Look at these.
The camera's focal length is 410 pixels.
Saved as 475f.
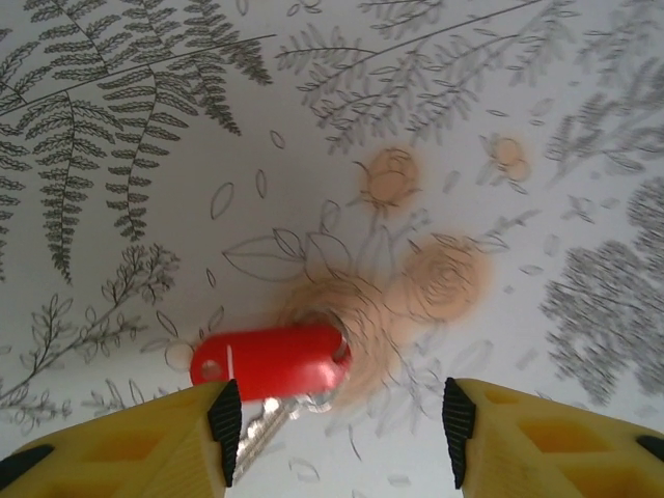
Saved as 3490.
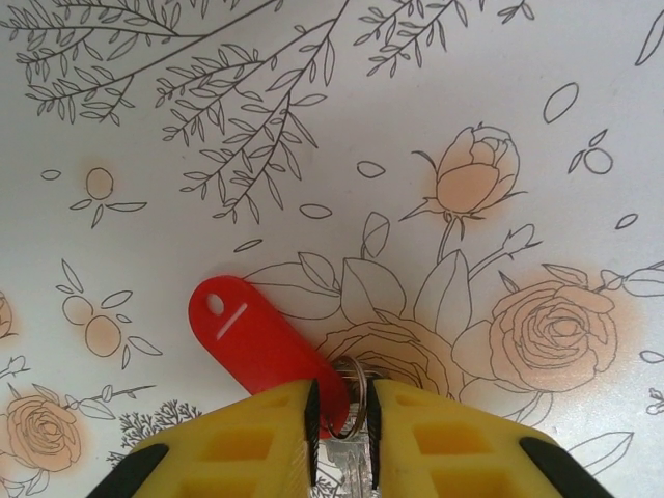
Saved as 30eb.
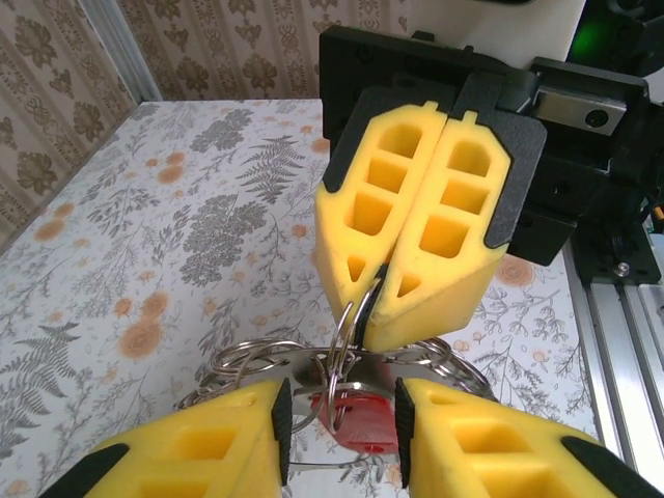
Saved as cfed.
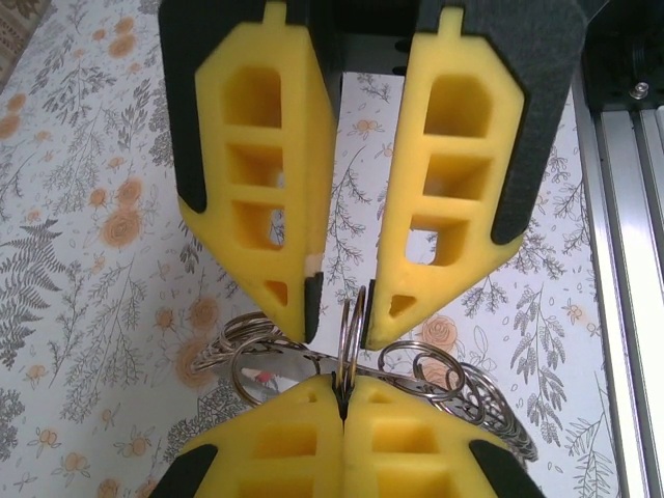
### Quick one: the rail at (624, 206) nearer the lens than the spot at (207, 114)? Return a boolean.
false

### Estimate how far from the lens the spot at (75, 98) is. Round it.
0.51 m

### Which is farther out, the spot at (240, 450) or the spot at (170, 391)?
the spot at (170, 391)

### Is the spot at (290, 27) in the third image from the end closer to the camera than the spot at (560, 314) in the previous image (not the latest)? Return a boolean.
true

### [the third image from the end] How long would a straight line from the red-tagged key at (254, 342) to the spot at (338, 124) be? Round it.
0.06 m

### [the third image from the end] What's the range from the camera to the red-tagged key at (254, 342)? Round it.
0.10 m

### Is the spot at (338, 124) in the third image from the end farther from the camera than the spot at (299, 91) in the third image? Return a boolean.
false

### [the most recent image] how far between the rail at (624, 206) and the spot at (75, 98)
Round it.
0.62 m

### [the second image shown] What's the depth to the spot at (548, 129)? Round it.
0.08 m

